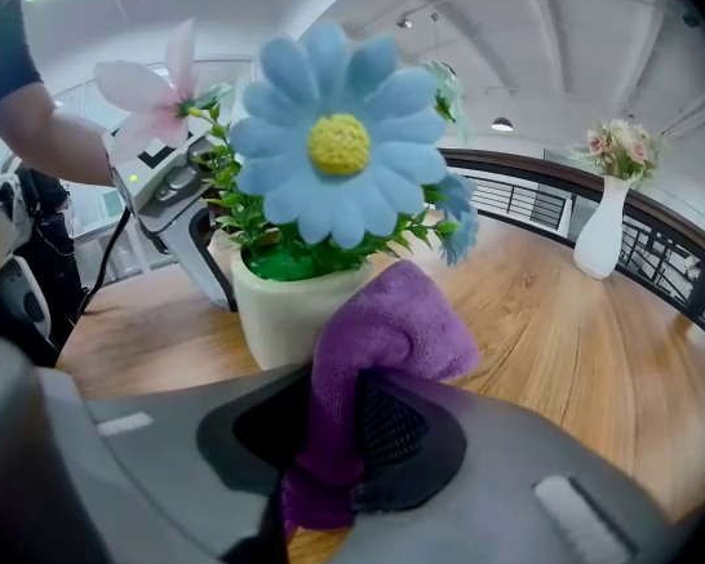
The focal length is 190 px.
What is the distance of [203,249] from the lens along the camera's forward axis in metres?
0.133

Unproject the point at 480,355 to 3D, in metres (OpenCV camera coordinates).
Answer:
(0.111, 0.064, 0.150)

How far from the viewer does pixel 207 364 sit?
128mm

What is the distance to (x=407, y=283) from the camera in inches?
4.05

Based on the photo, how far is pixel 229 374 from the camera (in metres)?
0.125

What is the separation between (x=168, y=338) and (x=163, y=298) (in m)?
0.087

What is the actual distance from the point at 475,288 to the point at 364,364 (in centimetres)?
21.1

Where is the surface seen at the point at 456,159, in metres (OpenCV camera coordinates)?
(0.421, -0.476, 0.647)

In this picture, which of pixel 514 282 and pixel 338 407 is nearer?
pixel 338 407

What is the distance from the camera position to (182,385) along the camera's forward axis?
0.355ft

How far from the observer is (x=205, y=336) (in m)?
0.151

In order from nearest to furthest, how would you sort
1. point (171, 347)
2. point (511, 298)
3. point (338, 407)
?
1. point (338, 407)
2. point (171, 347)
3. point (511, 298)

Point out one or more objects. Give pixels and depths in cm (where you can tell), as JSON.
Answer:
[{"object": "purple cloth", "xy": [376, 352], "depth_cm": 9.3}, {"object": "large blue daisy", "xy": [340, 150]}]

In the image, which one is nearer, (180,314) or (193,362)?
(193,362)

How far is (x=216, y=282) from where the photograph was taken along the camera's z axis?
13.4cm

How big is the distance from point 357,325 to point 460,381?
0.102m

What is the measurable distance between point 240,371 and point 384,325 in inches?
4.54

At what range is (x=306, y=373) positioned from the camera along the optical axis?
9.2 cm
